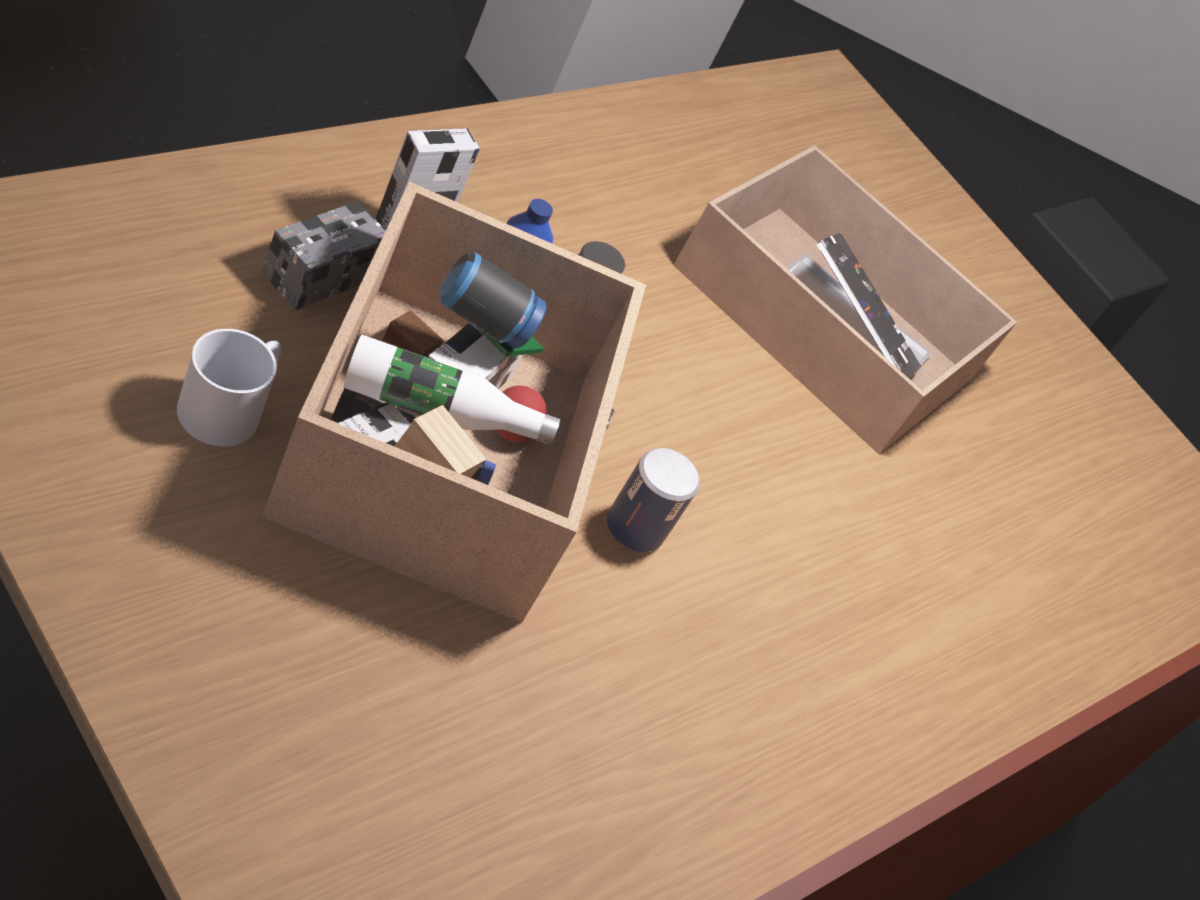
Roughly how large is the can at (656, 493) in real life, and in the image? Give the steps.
True span: about 12.4 cm
Edge pixels: (622, 544), (682, 455)
Apparent span = sqrt((682 - 622)^2 + (544 - 455)^2) = 107 px
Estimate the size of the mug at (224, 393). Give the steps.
True span: about 12.7 cm
Edge pixels: (210, 444), (242, 331)
Apparent span = sqrt((242 - 210)^2 + (444 - 331)^2) = 117 px
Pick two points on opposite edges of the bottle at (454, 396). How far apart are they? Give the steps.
True span: about 23.1 cm
Edge pixels: (351, 360), (555, 432)
Apparent span = sqrt((555 - 351)^2 + (432 - 360)^2) = 216 px
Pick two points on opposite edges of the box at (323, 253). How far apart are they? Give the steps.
True span: about 9.4 cm
Edge pixels: (310, 218), (339, 292)
Apparent span = sqrt((339 - 310)^2 + (292 - 218)^2) = 79 px
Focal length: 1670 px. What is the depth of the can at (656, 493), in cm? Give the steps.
Distance = focal length * true span / apparent span = 1670 * 12.4 / 107 = 193.5 cm
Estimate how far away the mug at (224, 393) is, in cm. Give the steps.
Distance = focal length * true span / apparent span = 1670 * 12.7 / 117 = 181.3 cm
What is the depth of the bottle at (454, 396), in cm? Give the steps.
Distance = focal length * true span / apparent span = 1670 * 23.1 / 216 = 178.6 cm
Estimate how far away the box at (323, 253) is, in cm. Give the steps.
Distance = focal length * true span / apparent span = 1670 * 9.4 / 79 = 198.7 cm
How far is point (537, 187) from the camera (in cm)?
227.1
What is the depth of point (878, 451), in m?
2.182
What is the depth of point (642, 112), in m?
2.468
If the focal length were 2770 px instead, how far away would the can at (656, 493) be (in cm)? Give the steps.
Distance = focal length * true span / apparent span = 2770 * 12.4 / 107 = 321.0 cm
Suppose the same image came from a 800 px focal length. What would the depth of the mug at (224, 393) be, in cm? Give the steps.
Distance = focal length * true span / apparent span = 800 * 12.7 / 117 = 86.8 cm
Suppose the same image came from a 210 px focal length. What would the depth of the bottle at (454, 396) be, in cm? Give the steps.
Distance = focal length * true span / apparent span = 210 * 23.1 / 216 = 22.5 cm
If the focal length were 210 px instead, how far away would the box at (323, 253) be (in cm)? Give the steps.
Distance = focal length * true span / apparent span = 210 * 9.4 / 79 = 25.0 cm
